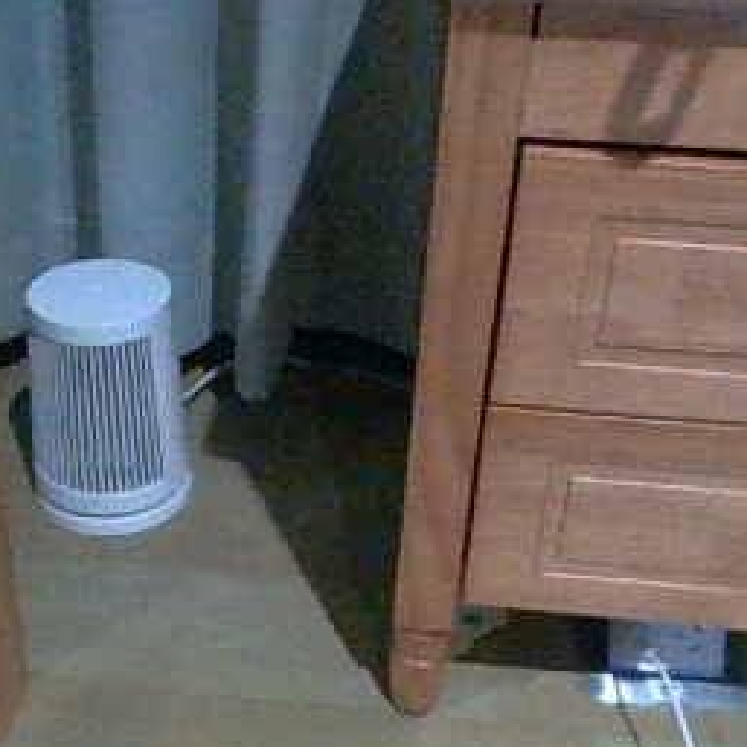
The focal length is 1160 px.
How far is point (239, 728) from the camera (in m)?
0.759
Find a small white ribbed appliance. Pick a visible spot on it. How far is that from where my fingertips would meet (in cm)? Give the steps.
Where the fingertips would meet: at (410, 628), depth ≈ 10.2 cm
Small white ribbed appliance: at (100, 396), depth ≈ 87.6 cm
Ahead = object depth − fingertip depth = 87.6 − 10.2 = 77.4 cm
Right of the fingertips ≈ -16.6 cm
Down from the fingertips ≈ -1.2 cm
Distance = √(ahead² + right² + down²) = √(77.4² + (-16.6)² + (-1.2)²) = 79.2 cm
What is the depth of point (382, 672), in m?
0.794
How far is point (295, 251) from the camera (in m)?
0.927
